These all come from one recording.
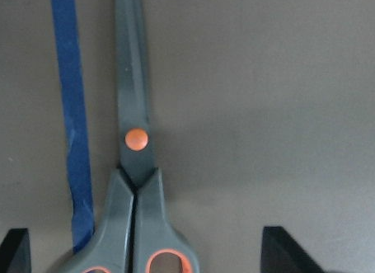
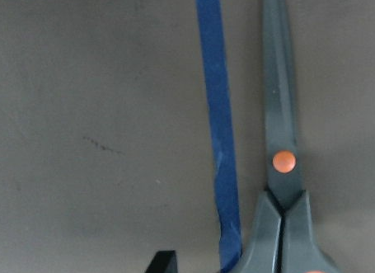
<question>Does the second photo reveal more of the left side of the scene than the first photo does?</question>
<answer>yes</answer>
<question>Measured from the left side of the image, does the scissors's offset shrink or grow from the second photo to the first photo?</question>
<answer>shrink</answer>
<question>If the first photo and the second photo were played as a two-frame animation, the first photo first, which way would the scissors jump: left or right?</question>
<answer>right</answer>
